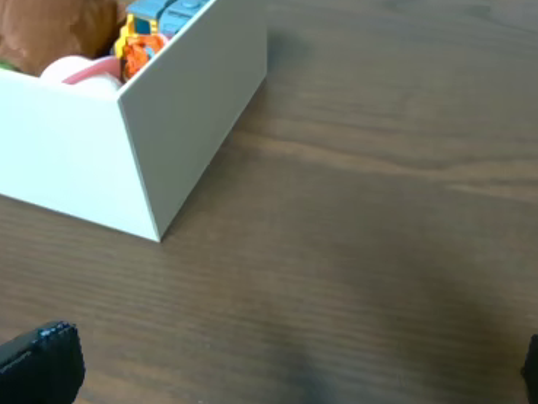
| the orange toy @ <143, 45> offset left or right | left by 105 mm |
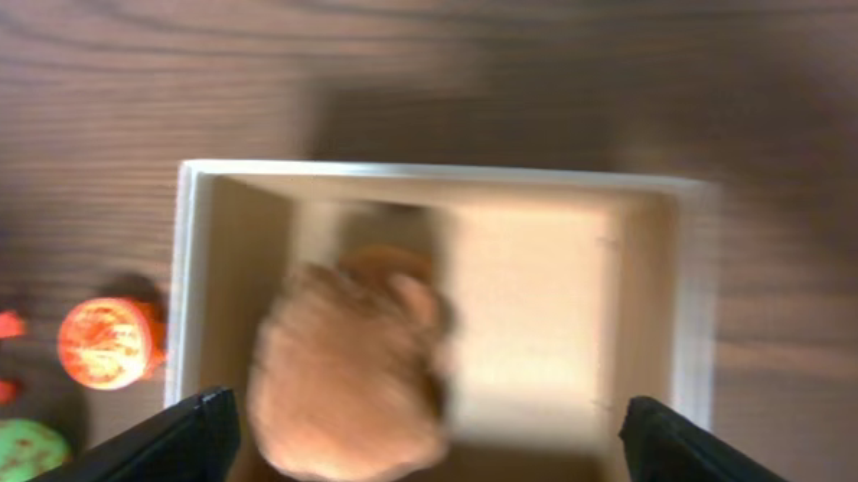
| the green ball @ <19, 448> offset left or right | left by 228 mm |
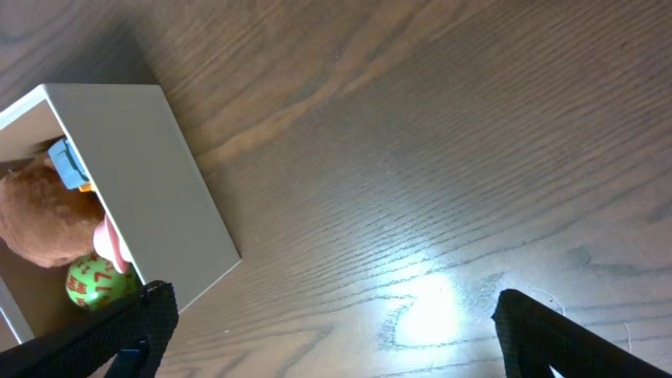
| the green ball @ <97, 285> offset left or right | left by 229 mm |
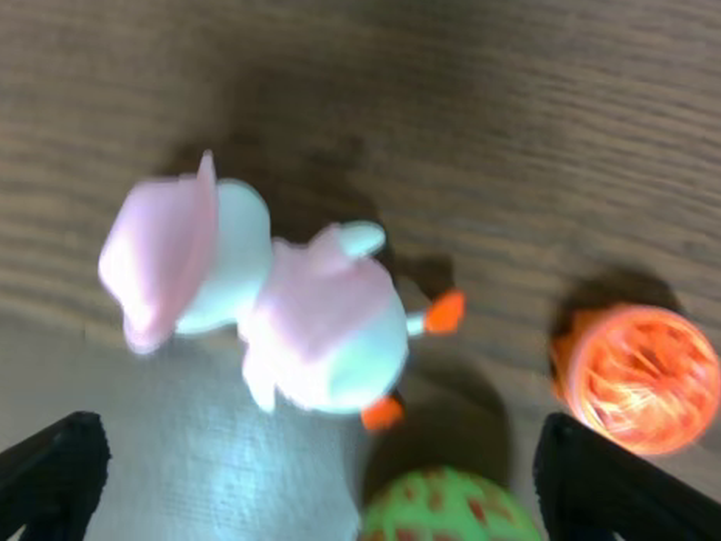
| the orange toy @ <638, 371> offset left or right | right by 113 mm |
